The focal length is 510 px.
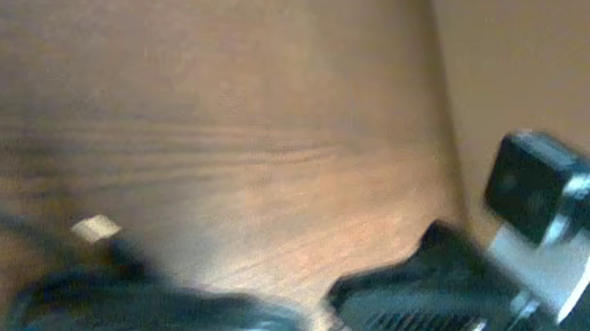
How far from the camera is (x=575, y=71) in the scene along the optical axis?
31.42 inches

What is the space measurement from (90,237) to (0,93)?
0.079 m

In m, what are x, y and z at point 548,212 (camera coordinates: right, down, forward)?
(0.113, 0.021, 0.216)

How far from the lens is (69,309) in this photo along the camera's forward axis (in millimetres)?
239

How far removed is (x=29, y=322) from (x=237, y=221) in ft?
0.515

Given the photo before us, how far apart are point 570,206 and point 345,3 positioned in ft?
1.403

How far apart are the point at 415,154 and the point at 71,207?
51.9cm

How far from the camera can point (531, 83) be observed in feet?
2.739

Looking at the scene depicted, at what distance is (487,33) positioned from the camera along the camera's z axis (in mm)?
867

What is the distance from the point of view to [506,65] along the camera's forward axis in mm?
854

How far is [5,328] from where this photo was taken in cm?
23.0

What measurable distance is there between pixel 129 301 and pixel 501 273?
17.1 cm

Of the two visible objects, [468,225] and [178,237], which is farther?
[468,225]

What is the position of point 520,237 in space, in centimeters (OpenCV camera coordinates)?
(10.7, 3.4, 23.1)

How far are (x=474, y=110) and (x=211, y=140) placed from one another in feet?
2.140

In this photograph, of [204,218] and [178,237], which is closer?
[178,237]

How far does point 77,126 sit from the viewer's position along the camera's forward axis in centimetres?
27.8

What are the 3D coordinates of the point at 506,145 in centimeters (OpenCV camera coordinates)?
(10.1, -1.0, 23.7)

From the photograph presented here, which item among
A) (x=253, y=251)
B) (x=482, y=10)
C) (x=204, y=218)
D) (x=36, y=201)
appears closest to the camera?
(x=36, y=201)

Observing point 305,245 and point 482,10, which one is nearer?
point 305,245

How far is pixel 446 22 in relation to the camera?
902 millimetres

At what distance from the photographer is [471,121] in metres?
0.891

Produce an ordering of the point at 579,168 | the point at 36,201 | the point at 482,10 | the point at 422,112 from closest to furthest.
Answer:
the point at 579,168 < the point at 36,201 < the point at 422,112 < the point at 482,10
